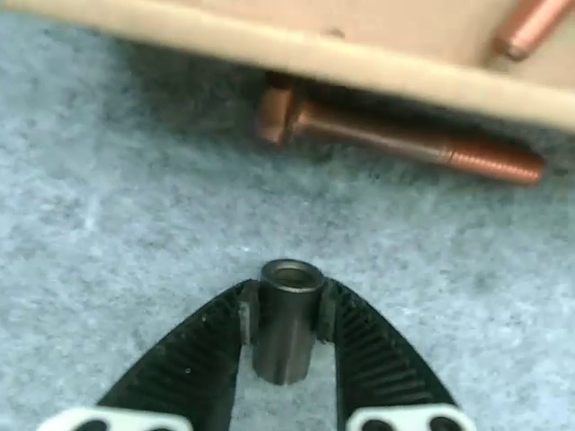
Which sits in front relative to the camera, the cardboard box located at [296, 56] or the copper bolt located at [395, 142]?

the cardboard box

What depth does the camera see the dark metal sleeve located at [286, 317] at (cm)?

11.0 cm

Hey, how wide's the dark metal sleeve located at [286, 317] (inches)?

0.6 in

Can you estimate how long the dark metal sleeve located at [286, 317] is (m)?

0.037 m

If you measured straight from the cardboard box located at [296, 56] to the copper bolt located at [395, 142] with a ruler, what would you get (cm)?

5.3 cm

